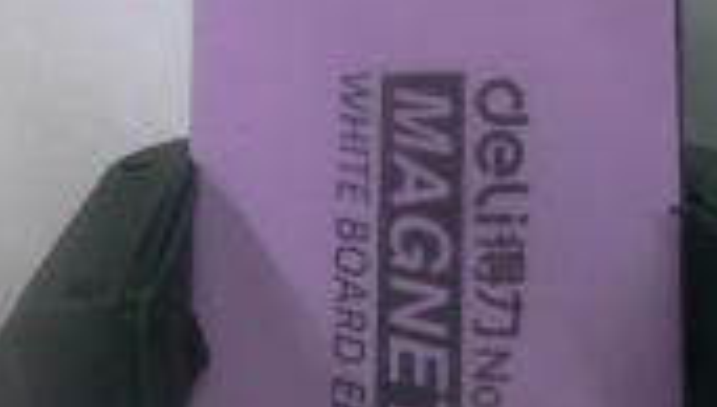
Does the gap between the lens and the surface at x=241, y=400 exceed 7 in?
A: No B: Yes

A

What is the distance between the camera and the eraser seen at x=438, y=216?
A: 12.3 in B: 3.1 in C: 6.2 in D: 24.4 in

B

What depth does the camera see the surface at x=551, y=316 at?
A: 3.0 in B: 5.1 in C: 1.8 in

A

